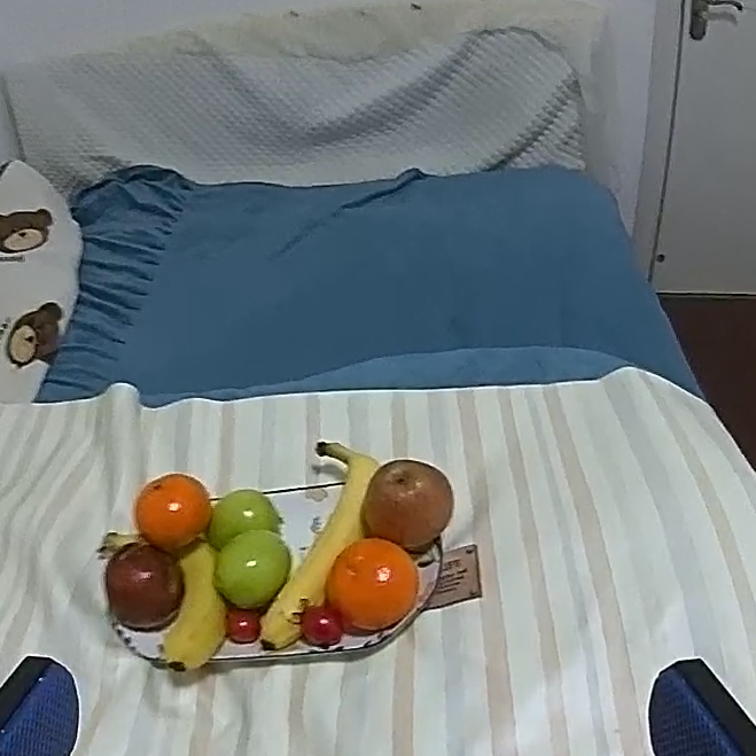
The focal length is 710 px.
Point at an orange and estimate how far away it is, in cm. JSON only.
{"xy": [375, 576], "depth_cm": 47.4}
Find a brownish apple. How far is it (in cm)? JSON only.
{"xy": [407, 508], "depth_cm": 48.2}
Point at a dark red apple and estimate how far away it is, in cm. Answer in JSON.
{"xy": [146, 586], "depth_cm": 50.9}
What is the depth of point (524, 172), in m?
1.600
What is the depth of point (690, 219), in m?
1.818
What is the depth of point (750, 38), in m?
1.391
